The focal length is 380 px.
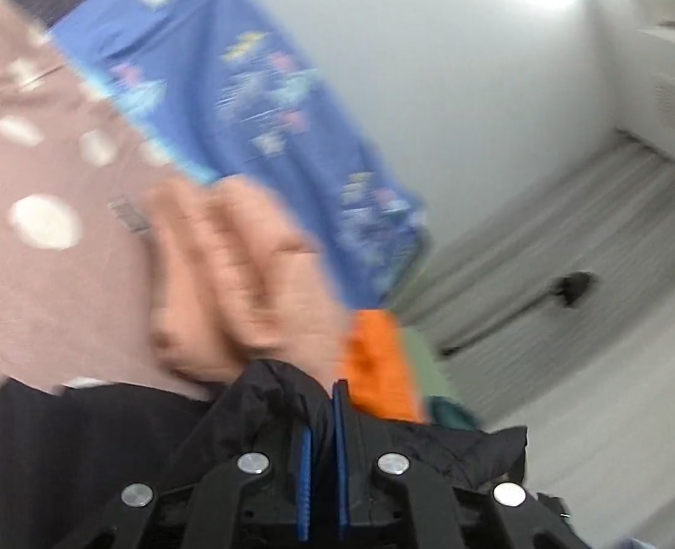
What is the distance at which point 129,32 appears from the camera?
0.658 m

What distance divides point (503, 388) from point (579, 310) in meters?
0.458

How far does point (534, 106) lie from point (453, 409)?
1.480m

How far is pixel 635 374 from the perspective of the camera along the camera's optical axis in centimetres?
106.1

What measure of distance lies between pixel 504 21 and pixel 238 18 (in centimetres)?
106.3

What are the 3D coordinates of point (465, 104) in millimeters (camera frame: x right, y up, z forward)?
(529, 701, 1376)

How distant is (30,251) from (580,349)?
63.09 inches

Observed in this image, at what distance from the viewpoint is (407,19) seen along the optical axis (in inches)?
43.26

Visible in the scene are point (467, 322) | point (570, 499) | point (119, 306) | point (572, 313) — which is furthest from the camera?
point (467, 322)

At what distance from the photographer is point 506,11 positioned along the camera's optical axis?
3.740ft

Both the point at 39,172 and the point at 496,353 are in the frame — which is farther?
the point at 496,353

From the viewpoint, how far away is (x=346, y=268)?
4.290ft

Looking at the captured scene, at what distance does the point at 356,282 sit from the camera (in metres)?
1.349

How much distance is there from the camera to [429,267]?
1.852 meters

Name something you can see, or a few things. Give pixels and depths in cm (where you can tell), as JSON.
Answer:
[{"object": "floor lamp", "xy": [572, 288], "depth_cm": 119.5}, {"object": "black quilted jacket", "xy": [87, 456]}, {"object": "peach padded garment", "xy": [234, 273], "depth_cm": 31.5}, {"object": "blue patterned sheet", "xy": [227, 71], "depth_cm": 87.3}]

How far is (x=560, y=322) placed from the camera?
134.5cm

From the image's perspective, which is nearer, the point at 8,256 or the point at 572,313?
the point at 8,256

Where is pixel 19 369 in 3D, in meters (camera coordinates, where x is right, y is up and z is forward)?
(-0.195, -0.055, 0.164)
